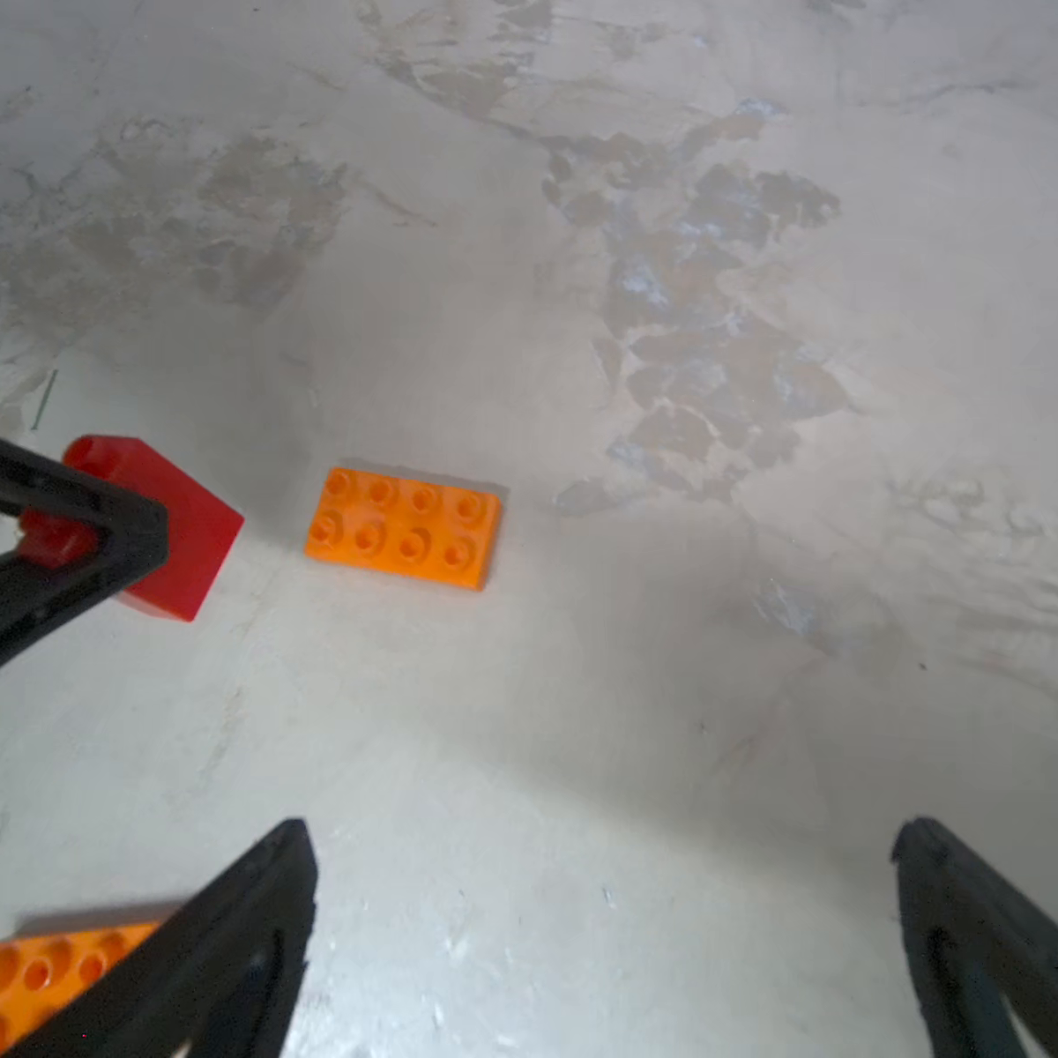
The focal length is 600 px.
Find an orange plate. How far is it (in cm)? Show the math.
Pixel: (384, 523)
Opposite edges: (316, 510), (491, 543)
Apparent span = sqrt((491 - 316)^2 + (543 - 510)^2) = 178 px
Physical span ≈ 6.5 cm
Depth = focal length * physical span / apparent span = 600 * 6.5 / 178 = 21.9 cm
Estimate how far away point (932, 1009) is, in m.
0.087
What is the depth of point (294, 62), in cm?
30.0
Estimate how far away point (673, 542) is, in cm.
21.3
